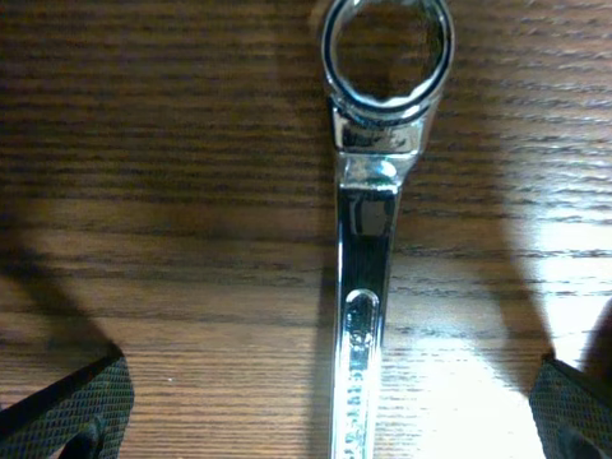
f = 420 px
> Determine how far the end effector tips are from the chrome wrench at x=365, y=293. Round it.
about 1 inch
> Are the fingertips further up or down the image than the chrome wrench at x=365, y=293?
down
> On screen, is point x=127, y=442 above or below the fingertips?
below
